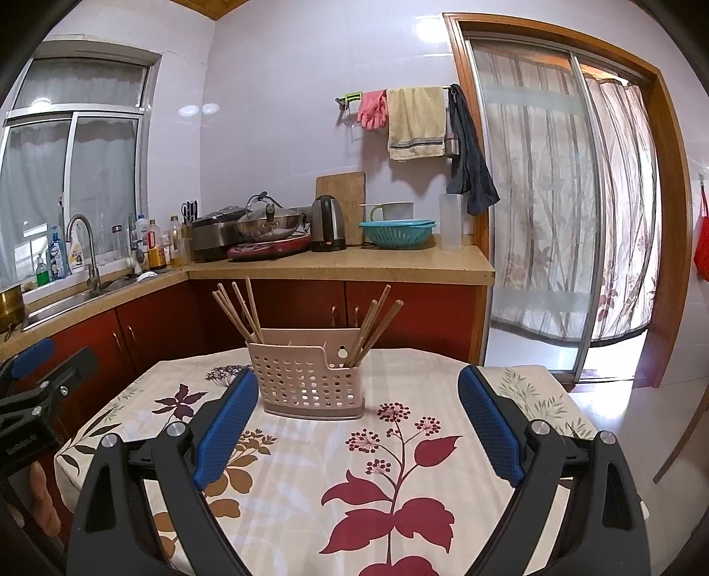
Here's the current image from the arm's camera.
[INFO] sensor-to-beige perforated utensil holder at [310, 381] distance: 0.40 metres.
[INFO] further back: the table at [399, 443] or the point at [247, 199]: The point at [247, 199].
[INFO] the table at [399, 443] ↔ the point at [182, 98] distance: 2.18 metres.
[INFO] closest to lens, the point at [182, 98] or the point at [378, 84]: The point at [378, 84].
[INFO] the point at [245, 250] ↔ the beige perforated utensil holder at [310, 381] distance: 0.76 metres.
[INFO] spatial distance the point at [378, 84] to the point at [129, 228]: 1.48 metres.
